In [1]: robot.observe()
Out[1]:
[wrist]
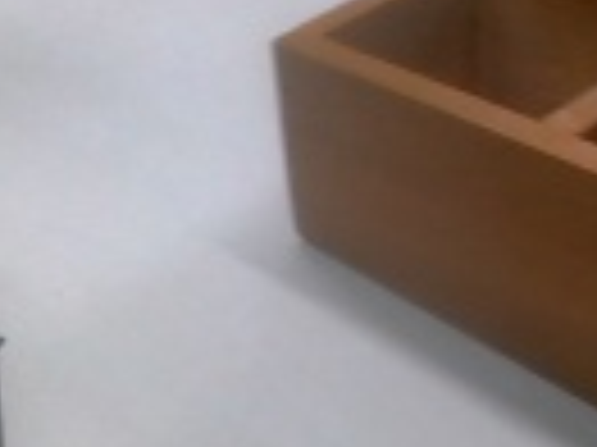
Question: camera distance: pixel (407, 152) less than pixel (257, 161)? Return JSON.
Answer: {"value": true}

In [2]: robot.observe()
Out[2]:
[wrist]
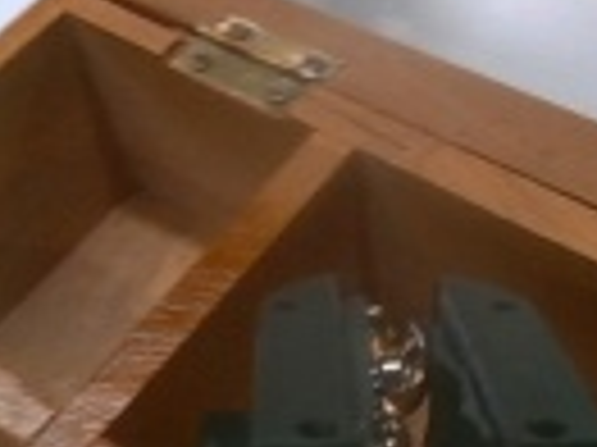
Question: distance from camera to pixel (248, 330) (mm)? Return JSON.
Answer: {"value_mm": 141}

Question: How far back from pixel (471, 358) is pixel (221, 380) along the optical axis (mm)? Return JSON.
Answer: {"value_mm": 46}

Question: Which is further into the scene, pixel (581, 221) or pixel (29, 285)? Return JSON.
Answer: {"value": "pixel (29, 285)"}

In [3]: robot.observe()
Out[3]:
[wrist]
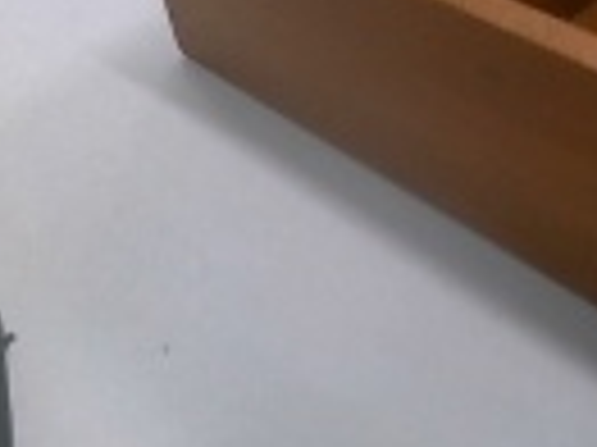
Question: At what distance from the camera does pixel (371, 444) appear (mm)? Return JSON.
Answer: {"value_mm": 166}

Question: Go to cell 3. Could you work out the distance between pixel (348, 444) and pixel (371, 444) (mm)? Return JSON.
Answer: {"value_mm": 4}

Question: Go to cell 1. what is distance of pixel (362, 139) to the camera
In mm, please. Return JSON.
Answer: {"value_mm": 200}

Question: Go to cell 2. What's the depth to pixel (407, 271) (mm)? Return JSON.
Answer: {"value_mm": 157}

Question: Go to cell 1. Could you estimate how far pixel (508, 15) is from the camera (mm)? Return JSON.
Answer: {"value_mm": 236}

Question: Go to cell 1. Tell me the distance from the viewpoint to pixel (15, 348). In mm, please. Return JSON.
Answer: {"value_mm": 214}

